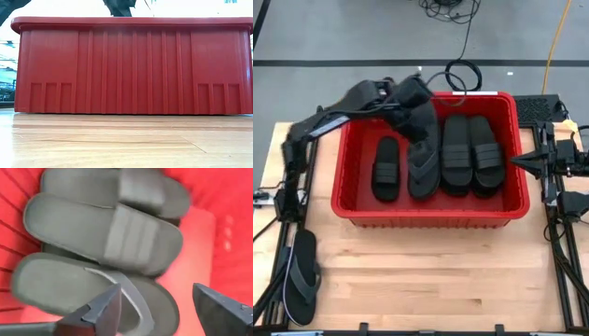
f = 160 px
How big is the gap between the gripper tips and the flip-flop at (x=76, y=286)? Answer in a sentence.
The fingertips are 17.5 cm from the flip-flop at (x=76, y=286).
